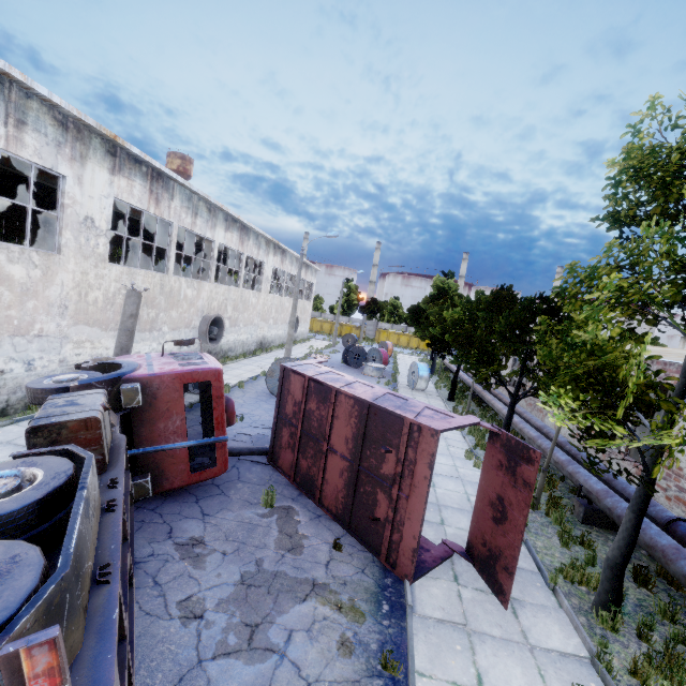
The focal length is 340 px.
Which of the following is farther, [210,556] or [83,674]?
[210,556]

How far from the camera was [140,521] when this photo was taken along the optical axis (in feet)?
23.7

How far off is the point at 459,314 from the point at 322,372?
43.2ft

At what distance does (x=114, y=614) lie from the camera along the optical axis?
2.87m

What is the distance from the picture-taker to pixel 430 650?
5375mm

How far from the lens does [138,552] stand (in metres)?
6.39

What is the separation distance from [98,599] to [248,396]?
14.6m

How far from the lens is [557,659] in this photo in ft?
18.2

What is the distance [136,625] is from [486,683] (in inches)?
204

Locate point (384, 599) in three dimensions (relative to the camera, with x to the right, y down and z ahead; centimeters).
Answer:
(74, 463, 619)

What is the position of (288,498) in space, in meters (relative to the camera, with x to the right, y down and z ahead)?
(-1.40, 4.04, 8.88)

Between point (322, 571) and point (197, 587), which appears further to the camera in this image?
point (322, 571)

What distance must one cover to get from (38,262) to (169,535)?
33.0 ft

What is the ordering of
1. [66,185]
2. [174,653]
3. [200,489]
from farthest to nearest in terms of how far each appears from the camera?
[66,185] → [200,489] → [174,653]

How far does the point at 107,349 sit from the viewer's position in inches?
571

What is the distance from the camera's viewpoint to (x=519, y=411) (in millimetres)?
18297

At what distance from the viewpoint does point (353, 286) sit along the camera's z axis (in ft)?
232

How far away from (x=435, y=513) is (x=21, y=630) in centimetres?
891

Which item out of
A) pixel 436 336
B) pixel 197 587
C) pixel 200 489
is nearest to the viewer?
pixel 197 587

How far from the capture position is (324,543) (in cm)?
740

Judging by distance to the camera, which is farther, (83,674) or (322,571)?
(322,571)

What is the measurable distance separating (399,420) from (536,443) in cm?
945

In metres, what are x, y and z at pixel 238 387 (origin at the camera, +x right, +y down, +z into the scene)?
(-5.65, 2.41, 18.55)
